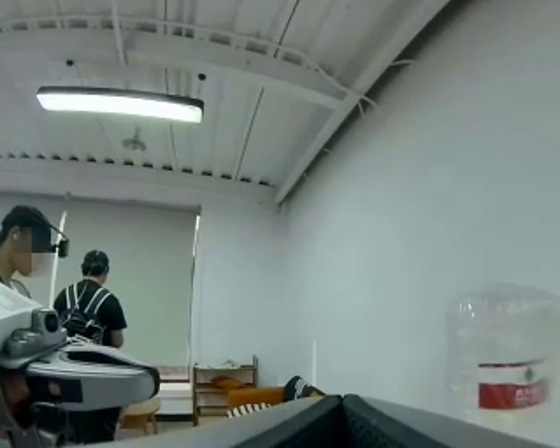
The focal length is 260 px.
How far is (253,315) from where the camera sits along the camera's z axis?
2787mm

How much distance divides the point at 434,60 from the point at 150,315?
3.230 meters

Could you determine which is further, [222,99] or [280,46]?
[222,99]

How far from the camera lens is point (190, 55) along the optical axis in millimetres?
1501

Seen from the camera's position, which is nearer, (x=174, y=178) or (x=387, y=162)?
(x=387, y=162)

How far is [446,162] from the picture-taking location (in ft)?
3.103

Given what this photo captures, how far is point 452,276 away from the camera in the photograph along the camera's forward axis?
0.826 metres

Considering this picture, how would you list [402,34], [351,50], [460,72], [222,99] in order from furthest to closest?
[222,99] > [351,50] > [402,34] > [460,72]

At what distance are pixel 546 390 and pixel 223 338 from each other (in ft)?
9.087

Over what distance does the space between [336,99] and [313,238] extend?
3.584 feet

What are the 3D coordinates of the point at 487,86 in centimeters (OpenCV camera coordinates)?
(73.5, -56.2, 77.8)

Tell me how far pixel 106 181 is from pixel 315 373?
2935 mm

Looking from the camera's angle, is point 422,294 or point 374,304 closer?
point 422,294

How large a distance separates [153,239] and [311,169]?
6.251 feet

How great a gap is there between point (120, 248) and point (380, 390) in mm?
2989

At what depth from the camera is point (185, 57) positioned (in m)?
1.492

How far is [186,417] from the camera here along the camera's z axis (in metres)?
2.322

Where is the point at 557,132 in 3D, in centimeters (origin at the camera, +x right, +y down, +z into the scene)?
(76.6, -31.5, 50.4)

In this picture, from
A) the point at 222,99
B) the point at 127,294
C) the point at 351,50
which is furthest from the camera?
the point at 127,294

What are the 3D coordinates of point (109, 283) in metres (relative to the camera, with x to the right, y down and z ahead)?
(-1.907, 0.583, 2.783)

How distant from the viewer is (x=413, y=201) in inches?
43.77

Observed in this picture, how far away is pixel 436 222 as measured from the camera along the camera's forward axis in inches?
37.67

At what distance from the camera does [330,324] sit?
1.695 m
